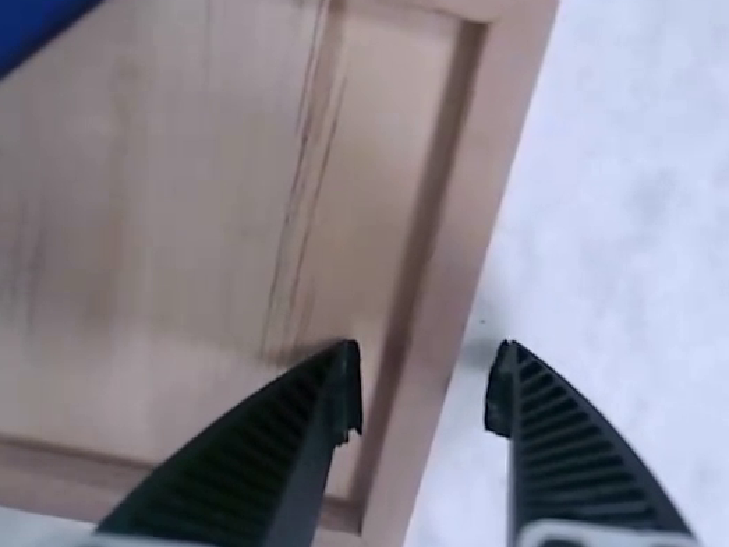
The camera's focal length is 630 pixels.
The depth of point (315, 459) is 4.2 in.
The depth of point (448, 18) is 4.1 in.
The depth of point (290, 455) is 3.8 in.
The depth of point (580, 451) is 3.7 in.
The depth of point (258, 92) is 4.3 in.
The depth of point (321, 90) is 4.3 in.
